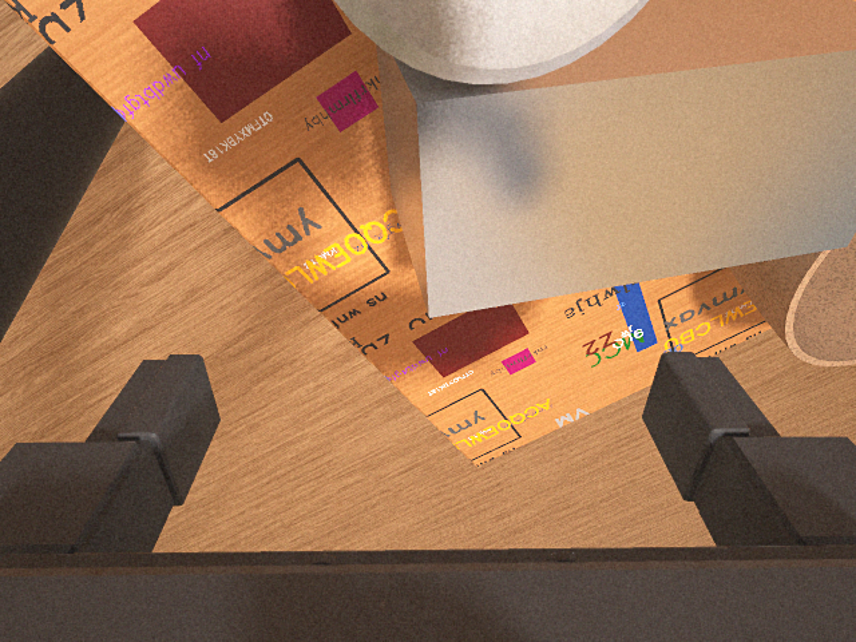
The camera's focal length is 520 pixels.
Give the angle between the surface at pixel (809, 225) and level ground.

approximately 0 degrees

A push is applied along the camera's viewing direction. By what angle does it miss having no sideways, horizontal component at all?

approximately 44 degrees

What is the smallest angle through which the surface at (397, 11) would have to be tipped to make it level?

approximately 0 degrees

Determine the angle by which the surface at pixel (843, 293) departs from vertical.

approximately 9 degrees

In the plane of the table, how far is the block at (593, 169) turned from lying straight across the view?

approximately 3 degrees

